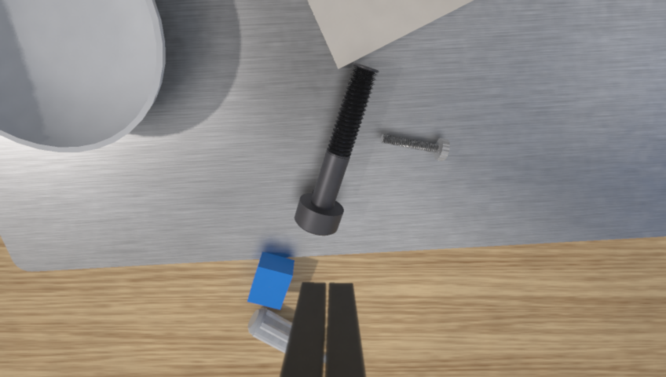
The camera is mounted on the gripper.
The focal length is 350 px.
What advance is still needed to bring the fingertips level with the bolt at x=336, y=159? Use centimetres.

11.0 centimeters

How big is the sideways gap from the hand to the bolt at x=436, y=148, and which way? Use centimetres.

Right 6.6 centimeters

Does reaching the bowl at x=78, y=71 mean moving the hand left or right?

Left

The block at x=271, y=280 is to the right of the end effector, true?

No

